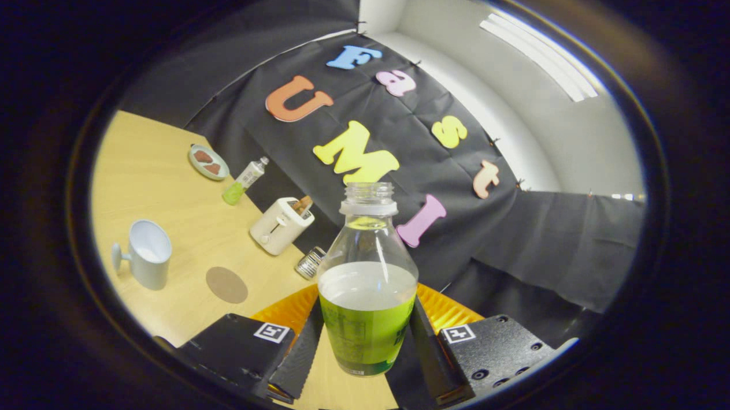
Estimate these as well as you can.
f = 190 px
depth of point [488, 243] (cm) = 88.8
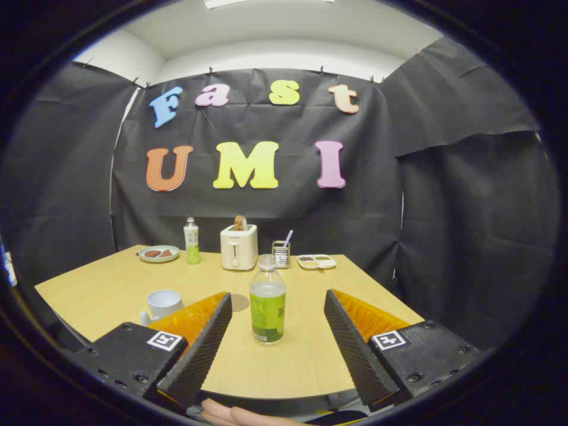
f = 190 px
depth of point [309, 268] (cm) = 71.6
